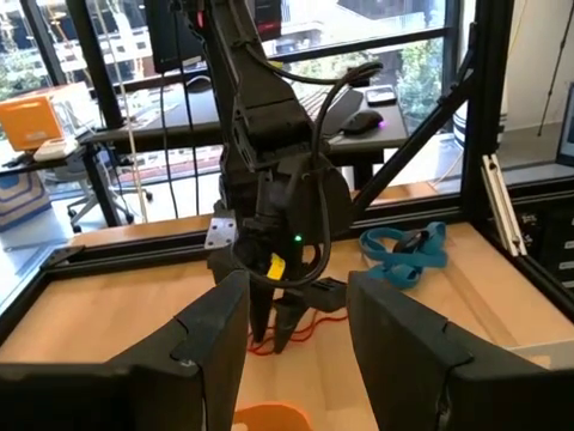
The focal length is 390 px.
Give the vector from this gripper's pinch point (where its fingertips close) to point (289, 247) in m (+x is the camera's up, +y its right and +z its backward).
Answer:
(-0.010, -0.002, -0.255)

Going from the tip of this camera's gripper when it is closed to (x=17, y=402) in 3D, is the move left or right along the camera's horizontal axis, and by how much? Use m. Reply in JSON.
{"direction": "left", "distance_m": 0.029}

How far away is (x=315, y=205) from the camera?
1.109 feet

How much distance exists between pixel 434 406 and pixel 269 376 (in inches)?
15.03

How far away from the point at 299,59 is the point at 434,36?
3.790ft

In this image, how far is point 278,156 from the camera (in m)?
0.370

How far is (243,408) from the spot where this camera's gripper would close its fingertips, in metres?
0.229

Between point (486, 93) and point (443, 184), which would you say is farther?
point (443, 184)

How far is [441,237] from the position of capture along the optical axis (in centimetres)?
57.9

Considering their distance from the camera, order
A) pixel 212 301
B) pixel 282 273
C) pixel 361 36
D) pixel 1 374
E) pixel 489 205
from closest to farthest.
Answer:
pixel 1 374
pixel 212 301
pixel 282 273
pixel 489 205
pixel 361 36

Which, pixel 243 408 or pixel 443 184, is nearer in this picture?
pixel 243 408

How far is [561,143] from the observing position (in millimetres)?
2771

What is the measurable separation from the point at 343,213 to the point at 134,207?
2623 mm

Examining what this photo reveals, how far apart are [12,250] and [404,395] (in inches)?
128.46

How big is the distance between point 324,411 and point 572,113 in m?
2.973

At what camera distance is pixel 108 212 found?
2252mm

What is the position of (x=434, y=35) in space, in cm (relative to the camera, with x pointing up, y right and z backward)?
(149.3, 122.0, -327.4)

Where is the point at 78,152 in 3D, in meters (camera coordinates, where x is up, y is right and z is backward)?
(0.302, -1.005, -1.806)

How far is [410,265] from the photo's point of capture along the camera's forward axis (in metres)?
0.523

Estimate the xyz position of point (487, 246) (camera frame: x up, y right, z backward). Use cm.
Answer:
(-4.4, 29.0, -57.5)

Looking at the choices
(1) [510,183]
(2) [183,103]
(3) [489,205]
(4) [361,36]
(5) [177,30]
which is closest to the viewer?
(3) [489,205]

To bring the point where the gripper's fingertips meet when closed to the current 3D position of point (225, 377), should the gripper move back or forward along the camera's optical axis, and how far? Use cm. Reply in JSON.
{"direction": "back", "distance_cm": 3.7}

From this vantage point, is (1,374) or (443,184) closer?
(1,374)

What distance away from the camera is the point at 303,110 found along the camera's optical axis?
38.8 cm

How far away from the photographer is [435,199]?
2.204 feet

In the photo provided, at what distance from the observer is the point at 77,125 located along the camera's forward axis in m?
1.990

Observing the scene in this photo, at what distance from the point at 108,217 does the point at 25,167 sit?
61.3cm
